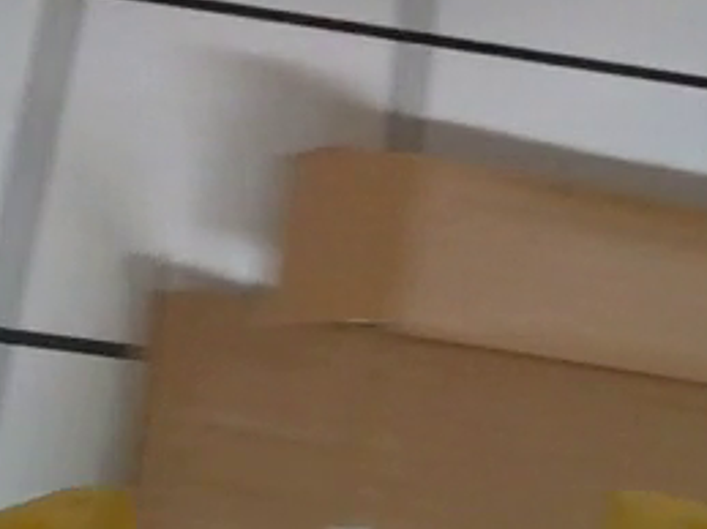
the cardboard at <574, 415> distance from viewpoint (millimeters): 290
the spot at pixel <124, 424> depth value (millimeters): 275
camera range to the spot at pixel <421, 317> (millimeters): 290
Euclidean the spot at pixel <487, 53>–the cardboard at <574, 415> (millimeters): 105
depth at the spot at pixel <487, 53> (millimeters): 310
est. distance the spot at pixel <626, 391> to the spot at pixel <124, 424> (millimeters): 132
the spot at pixel <238, 115> distance from the spot at pixel <421, 317> (millimeters): 74
